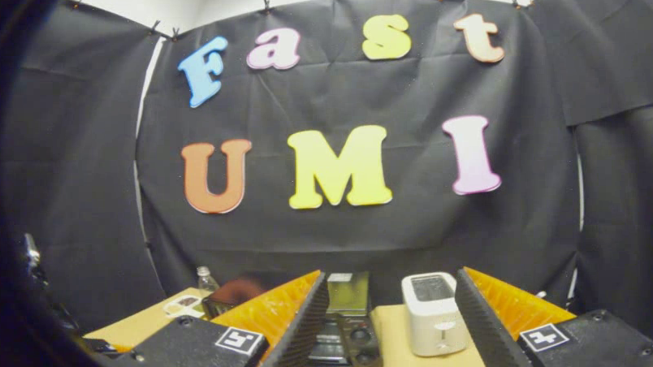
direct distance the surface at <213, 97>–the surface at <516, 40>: 1309 mm.
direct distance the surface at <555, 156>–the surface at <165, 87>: 1654 mm.
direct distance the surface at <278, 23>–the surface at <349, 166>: 816 mm.
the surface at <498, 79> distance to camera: 765 mm.
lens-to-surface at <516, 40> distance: 720 mm.
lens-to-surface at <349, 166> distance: 896 mm.
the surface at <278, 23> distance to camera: 959 mm.
